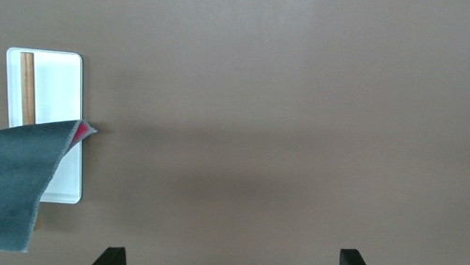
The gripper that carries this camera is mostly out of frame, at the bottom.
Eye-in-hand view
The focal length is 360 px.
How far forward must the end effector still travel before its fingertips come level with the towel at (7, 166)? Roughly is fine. Only counting the approach direction, the towel at (7, 166) is forward of the fingertip plane by 27cm.
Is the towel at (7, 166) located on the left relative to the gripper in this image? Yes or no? Yes.
